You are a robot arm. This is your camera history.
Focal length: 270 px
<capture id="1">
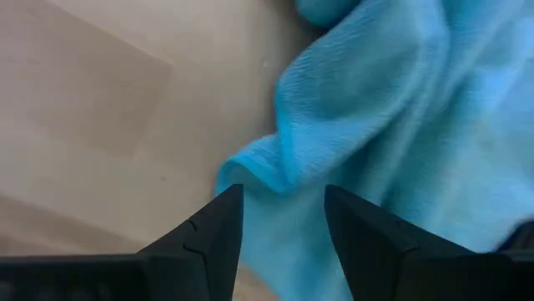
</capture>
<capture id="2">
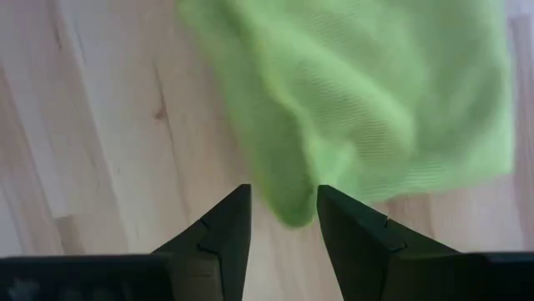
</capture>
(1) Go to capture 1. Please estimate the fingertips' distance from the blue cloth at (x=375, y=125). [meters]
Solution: 0.045 m
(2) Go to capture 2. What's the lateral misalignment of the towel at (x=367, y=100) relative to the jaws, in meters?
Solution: 0.043 m to the right
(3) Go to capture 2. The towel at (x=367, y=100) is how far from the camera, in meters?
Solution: 0.144 m
